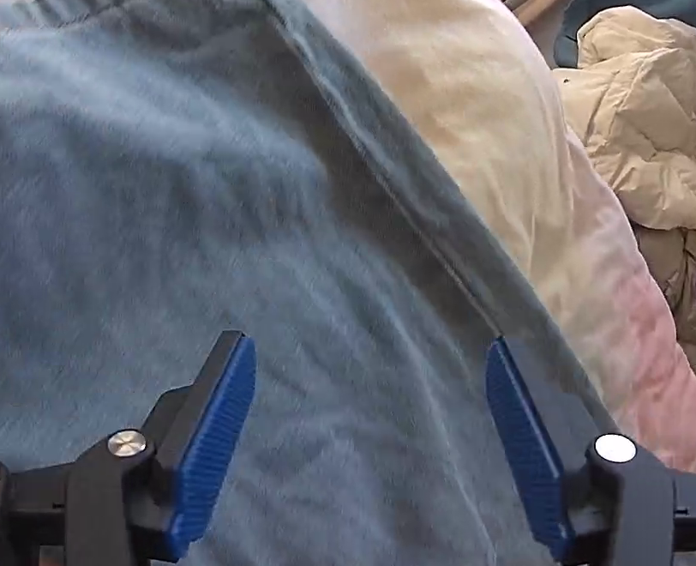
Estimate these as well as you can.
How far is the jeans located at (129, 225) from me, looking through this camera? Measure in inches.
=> The jeans located at (129, 225) sits about 6 inches away.
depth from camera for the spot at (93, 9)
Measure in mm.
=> About 161 millimeters.
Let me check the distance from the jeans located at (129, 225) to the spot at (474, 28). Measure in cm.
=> They're about 28 centimeters apart.
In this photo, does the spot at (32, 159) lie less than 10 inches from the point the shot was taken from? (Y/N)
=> Y
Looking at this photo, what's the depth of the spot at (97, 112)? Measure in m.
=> I'd estimate 0.15 meters.
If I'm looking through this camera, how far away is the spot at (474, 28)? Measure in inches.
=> Its depth is about 13 inches.
